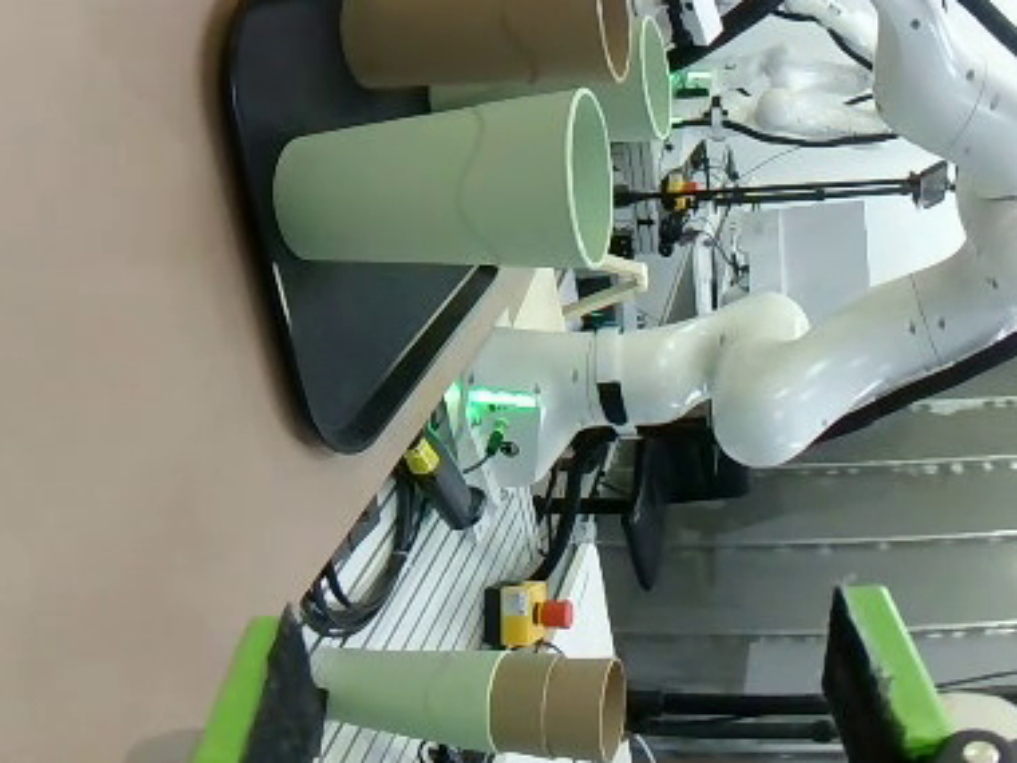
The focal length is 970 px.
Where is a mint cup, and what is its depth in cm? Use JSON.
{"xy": [504, 180], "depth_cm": 41.6}
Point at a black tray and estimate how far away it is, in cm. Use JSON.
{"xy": [362, 327], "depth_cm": 59.6}
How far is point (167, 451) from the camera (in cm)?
38.3
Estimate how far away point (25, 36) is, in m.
0.305
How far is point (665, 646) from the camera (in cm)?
366.2
